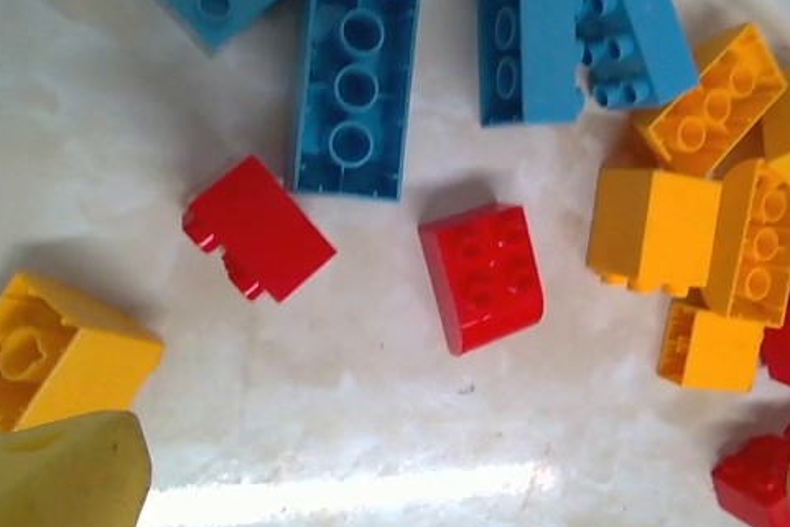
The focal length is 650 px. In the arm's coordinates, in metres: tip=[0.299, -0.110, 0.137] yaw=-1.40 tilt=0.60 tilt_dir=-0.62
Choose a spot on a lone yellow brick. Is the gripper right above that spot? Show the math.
Lone yellow brick: at (51, 353)
Spot straight below the gripper: (298, 304)
Offset right in the image ≈ -0.066 m
Offset up in the image ≈ -0.004 m
Image right, in the arm's axes = (cos(yaw), sin(yaw)) = (cos(-1.40), sin(-1.40)) = (0.170, -0.985)
Image up, in the arm's axes = (-sin(yaw), cos(yaw)) = (0.985, 0.170)
Move = offset right * image right + offset up * image up = -0.066 * (0.170, -0.985) + (-0.004) * (0.985, 0.170) = (-0.015, 0.064) m
New position = tip + move = (0.299, -0.110) + (-0.015, 0.064) = (0.284, -0.046) m
Length of the move = sqrt((-0.015)^2 + 0.064^2) = 0.066 m
Lined up (within 0.02 m)? 0.066 >= 0.02, so no
